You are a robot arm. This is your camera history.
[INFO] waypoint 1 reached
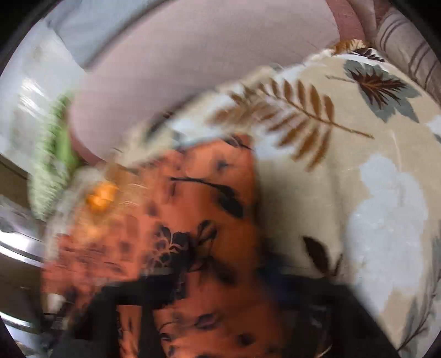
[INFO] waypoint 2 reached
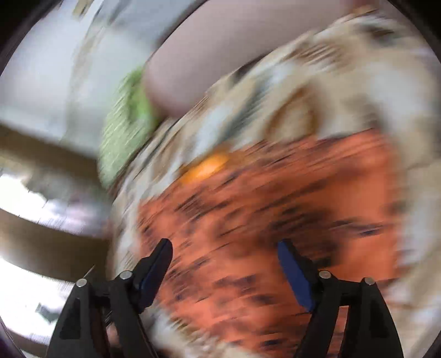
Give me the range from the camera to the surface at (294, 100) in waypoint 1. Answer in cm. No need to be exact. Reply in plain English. 17 cm, roughly.
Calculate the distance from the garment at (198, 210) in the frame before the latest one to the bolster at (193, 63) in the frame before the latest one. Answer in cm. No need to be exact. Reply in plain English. approx 23 cm
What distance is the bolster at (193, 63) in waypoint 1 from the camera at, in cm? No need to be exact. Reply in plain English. About 21 cm.
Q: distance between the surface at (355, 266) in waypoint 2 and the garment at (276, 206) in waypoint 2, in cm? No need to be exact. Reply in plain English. Around 13 cm, point to point.
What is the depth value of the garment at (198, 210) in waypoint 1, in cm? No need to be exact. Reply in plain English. That's 17 cm.
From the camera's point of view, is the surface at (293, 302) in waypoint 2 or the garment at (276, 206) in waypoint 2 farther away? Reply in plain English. The garment at (276, 206) in waypoint 2 is the more distant one.
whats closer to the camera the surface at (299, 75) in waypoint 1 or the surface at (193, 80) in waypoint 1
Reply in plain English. The closer one is the surface at (299, 75) in waypoint 1.
